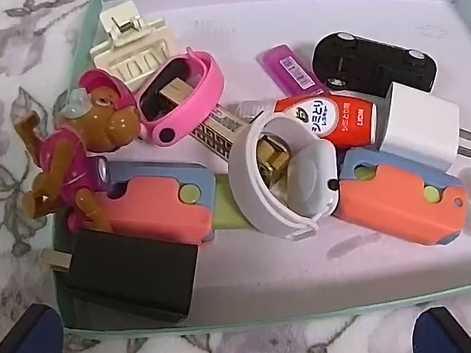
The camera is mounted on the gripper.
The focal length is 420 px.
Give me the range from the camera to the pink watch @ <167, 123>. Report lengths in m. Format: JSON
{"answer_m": 0.208}
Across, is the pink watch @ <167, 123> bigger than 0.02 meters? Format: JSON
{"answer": true}
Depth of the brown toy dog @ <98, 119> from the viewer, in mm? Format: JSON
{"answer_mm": 187}
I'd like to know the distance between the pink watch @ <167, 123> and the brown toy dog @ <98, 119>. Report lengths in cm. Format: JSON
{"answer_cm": 3.6}
